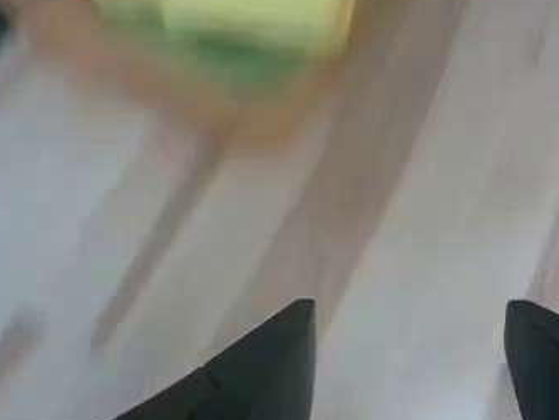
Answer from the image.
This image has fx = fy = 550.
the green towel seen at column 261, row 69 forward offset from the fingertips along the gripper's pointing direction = 151 mm.
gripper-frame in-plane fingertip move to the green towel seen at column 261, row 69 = 54 mm left, then 36 mm up.
